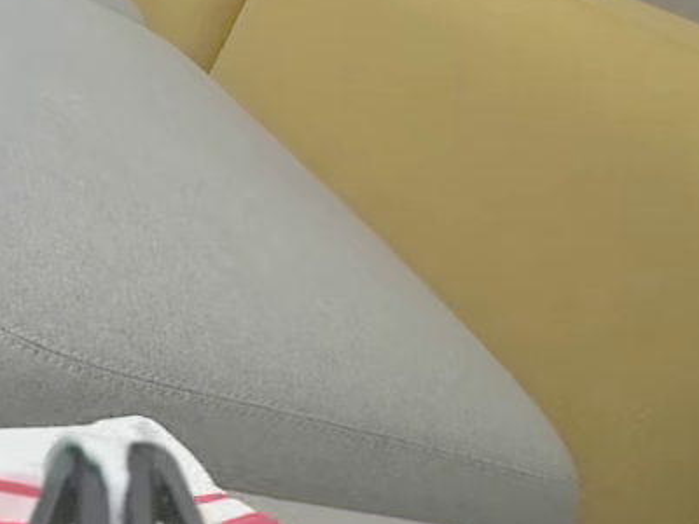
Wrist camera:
<question>How far does point column 290, row 25 lie from the point of view of this shot in meters? Just the number.</question>
<answer>1.376</answer>
<question>what is distance of point column 521, row 463 to the camera
Report lengths in meters. Just the number.</question>
<answer>0.651</answer>
<question>please estimate depth for point column 570, row 16
Report lengths in meters. Just the number.</question>
<answer>1.009</answer>
<question>What's the extra depth of point column 677, row 428 beyond point column 432, row 437 in meters? Just the number.</question>
<answer>0.151</answer>
